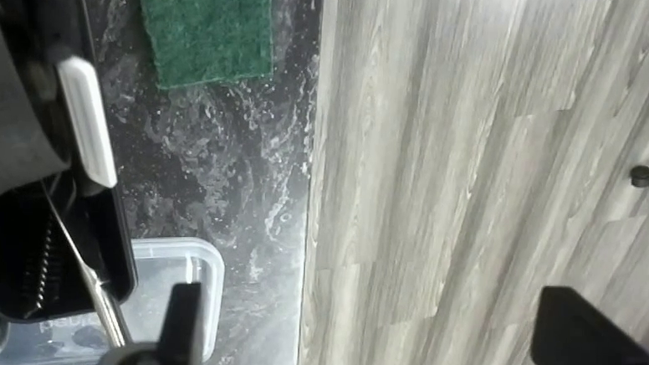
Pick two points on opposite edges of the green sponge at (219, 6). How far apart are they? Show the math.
Actual size ≈ 7.0 cm
Opposite edges: (143, 15), (270, 1)
Size in pixels = √((270 − 143)² + (15 − 1)²) = 128 px
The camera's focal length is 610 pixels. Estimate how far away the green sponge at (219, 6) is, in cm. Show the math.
Distance from the camera = focal length × actual size ÷ size in pixels = 610 × 7.0 ÷ 128 = 33.4 cm
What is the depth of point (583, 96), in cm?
165.8
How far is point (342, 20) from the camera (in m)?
1.33
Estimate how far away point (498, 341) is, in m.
2.43
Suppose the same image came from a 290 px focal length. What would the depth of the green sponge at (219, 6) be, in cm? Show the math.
Distance from the camera = focal length × actual size ÷ size in pixels = 290 × 7.0 ÷ 128 = 15.9 cm
